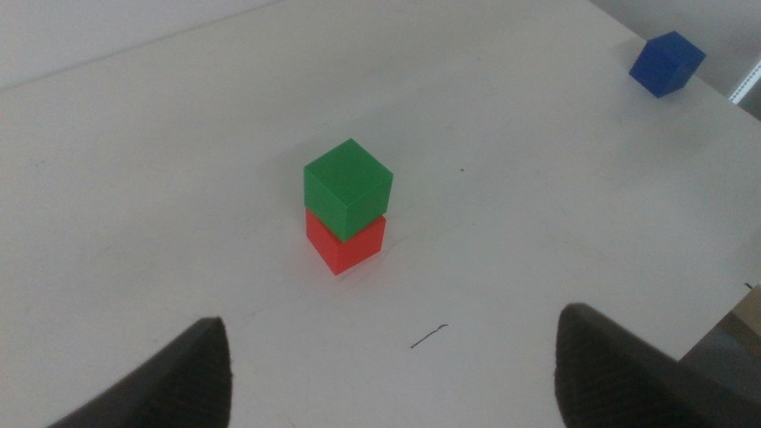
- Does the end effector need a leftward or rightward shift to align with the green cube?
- Left.
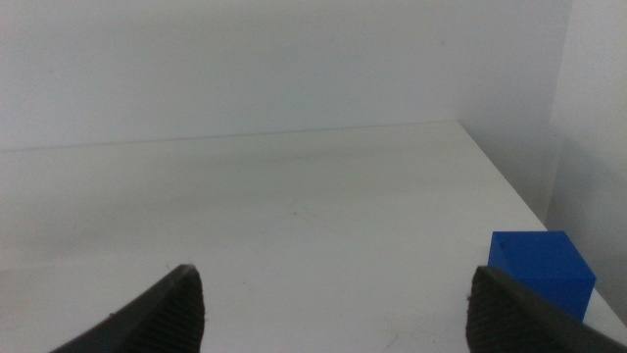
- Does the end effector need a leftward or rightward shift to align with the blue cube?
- Right.
